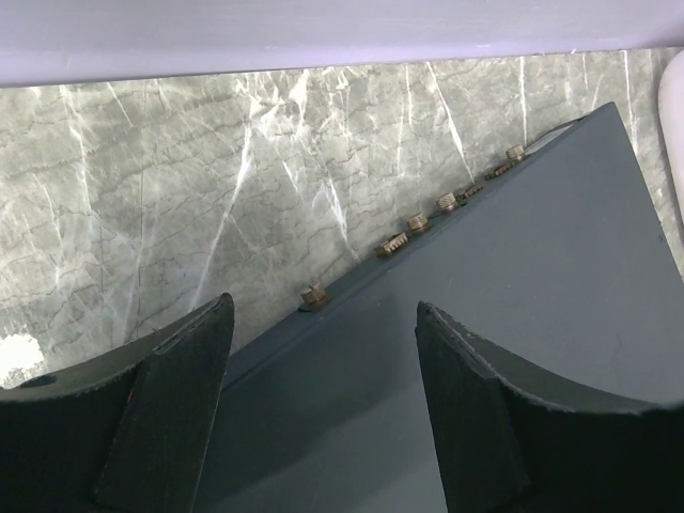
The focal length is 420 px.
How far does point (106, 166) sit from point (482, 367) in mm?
157

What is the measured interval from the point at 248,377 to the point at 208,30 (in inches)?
5.62

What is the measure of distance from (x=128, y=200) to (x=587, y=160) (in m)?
0.24

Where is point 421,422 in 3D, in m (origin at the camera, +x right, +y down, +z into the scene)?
(0.033, 0.067, 0.172)

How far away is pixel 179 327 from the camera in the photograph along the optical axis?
113 millimetres

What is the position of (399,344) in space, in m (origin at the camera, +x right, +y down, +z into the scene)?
(0.024, 0.035, 0.170)

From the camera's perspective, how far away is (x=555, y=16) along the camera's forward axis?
276 mm

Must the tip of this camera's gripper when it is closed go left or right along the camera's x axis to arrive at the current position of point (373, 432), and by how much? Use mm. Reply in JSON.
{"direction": "right", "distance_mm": 19}

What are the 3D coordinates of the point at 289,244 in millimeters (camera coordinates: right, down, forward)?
(-24, -7, 200)

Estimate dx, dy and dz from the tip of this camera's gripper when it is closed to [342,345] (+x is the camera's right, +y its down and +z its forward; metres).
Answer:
(0.007, 0.015, 0.009)

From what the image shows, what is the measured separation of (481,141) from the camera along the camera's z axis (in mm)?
270

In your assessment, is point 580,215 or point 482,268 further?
point 580,215

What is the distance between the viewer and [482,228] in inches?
7.75

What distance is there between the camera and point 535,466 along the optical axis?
6.0 centimetres

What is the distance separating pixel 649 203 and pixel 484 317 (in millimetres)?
168

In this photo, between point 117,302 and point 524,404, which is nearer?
point 524,404

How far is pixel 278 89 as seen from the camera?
20.3 cm

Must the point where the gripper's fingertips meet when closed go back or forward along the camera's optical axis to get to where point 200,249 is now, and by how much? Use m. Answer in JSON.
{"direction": "forward", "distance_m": 0.030}

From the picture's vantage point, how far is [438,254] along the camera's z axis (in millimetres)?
184

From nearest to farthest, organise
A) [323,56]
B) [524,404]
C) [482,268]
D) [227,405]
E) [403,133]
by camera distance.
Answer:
[524,404]
[227,405]
[482,268]
[323,56]
[403,133]

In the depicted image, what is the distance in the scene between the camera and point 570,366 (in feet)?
0.72

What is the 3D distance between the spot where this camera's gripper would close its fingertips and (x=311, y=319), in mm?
14

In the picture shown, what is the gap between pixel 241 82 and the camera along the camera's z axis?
0.639ft

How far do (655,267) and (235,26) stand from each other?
0.938 ft

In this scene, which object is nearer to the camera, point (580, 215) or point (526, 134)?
point (580, 215)

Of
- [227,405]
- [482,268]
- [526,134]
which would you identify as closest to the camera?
[227,405]

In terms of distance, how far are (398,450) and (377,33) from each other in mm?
204
